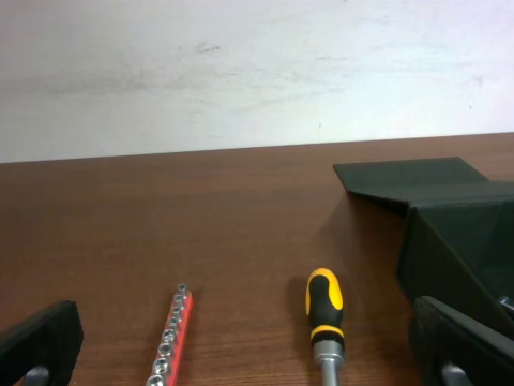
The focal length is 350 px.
the socket strip located at (171, 347) lateral offset: Left 5.6 centimeters
the screwdriver located at (323, 293) lateral offset: Right 6.4 centimeters
the socket strip located at (171, 347) camera depth: 25.8 centimeters
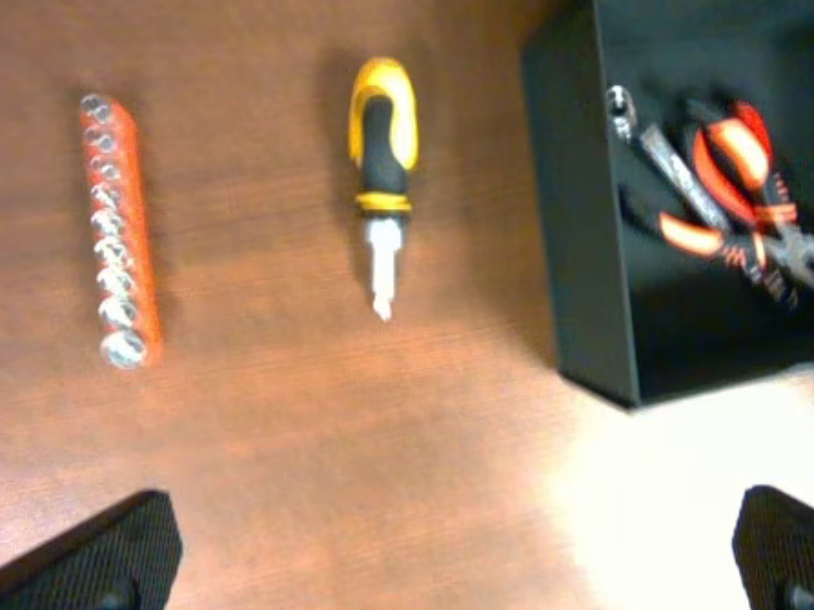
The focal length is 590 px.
the red-handled pliers located at (727, 139) lateral offset: Right 14.5 centimeters
the orange socket rail located at (133, 343) lateral offset: Left 14.9 centimeters
the red-handled pliers located at (727, 139) camera depth: 31.9 centimeters
